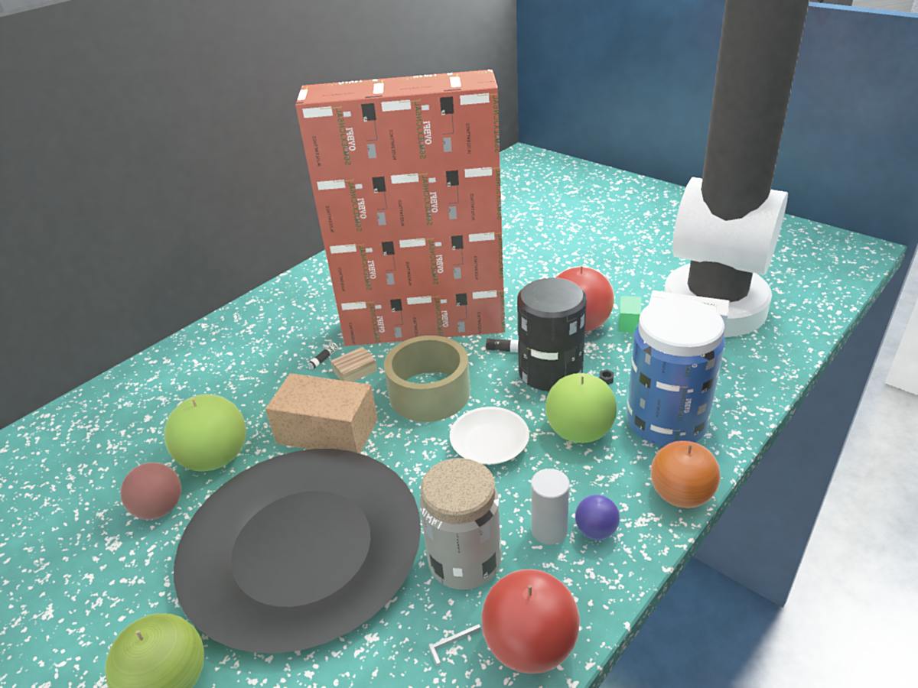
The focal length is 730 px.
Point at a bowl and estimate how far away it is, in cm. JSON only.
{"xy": [489, 435], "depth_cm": 76.7}
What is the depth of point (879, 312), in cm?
108.2
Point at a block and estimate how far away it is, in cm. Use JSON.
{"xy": [629, 313], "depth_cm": 88.0}
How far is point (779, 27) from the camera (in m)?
0.66
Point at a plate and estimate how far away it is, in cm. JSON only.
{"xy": [297, 550], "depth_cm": 66.6}
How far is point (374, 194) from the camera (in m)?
0.79
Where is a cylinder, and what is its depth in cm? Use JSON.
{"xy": [549, 506], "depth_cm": 62.5}
